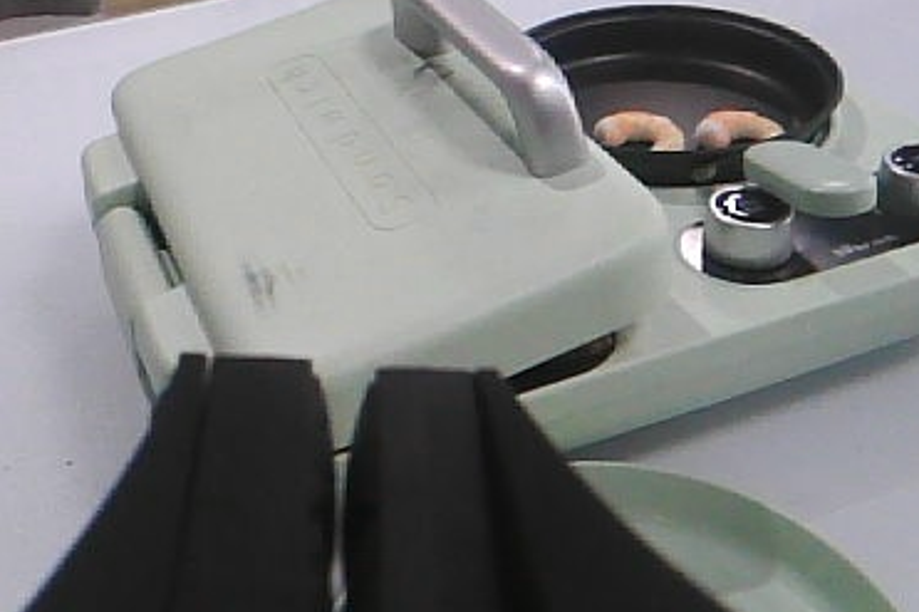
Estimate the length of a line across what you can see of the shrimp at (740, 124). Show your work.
True span ≈ 3.6 cm
Endpoints: (697, 133), (770, 119)
Span in the image = √((770 - 697)² + (133 - 119)²) = 74 px
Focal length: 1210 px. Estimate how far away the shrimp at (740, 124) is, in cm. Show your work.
Depth = focal length · true span / span in the image = 1210 · 3.6 / 74 = 58.9 cm
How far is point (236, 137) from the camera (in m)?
0.510
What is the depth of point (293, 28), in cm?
57.9
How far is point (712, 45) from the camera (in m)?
0.647
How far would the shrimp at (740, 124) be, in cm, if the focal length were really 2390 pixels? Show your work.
Depth = focal length · true span / span in the image = 2390 · 3.6 / 74 = 116.3 cm
